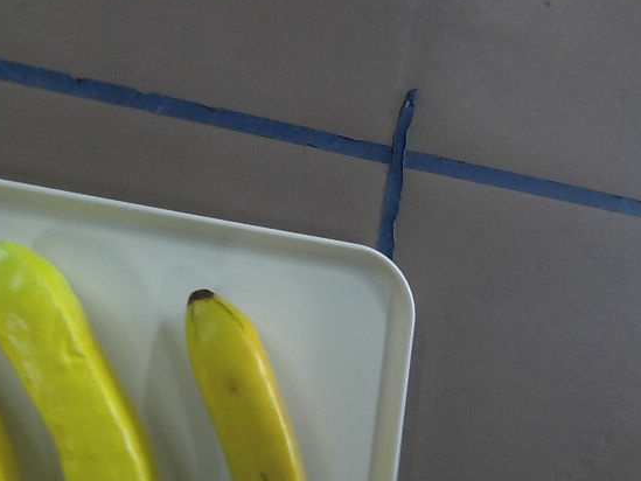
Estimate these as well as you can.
Work out which of the spot at (72, 354) and the spot at (436, 153) is closer to the camera.
The spot at (72, 354)
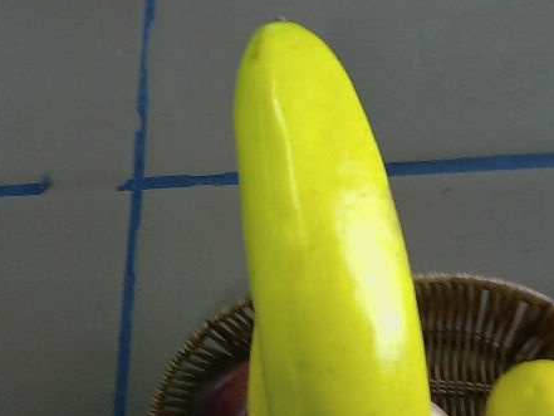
Work out which of the spot at (435, 257) and the spot at (368, 298) is closer to the camera.
The spot at (368, 298)
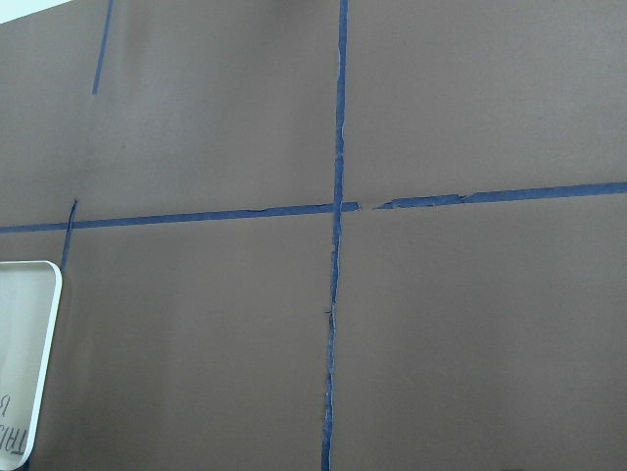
Work out which of the spot at (26, 196) and the spot at (229, 175) is closer to the camera.
The spot at (229, 175)
